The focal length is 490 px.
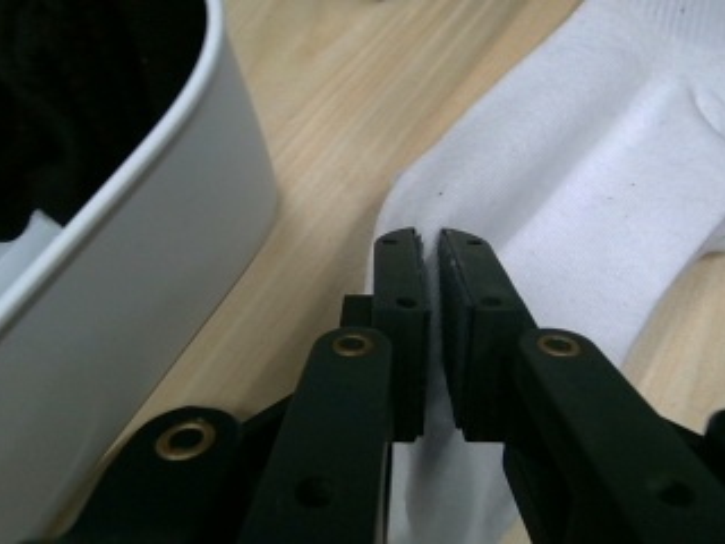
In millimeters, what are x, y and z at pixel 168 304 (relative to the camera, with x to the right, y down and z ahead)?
(-49, 8, 127)

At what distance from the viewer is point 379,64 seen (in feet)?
0.613

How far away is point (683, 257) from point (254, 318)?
12.9 centimetres

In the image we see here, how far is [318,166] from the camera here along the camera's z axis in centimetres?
17.4

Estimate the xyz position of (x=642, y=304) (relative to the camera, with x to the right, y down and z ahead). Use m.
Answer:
(0.078, 0.009, 0.131)

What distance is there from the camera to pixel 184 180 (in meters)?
0.103

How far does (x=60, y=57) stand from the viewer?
0.097m

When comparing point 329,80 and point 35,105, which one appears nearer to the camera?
point 35,105

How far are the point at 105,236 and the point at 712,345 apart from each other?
0.543 feet

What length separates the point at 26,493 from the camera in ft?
0.381

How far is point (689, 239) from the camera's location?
0.450 feet

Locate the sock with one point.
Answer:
(615, 171)

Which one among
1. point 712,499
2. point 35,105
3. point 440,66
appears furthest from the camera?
point 440,66

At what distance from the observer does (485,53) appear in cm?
18.6

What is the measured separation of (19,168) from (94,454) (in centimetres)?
7.8

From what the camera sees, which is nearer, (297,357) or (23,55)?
(23,55)

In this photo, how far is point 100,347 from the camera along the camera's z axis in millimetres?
109
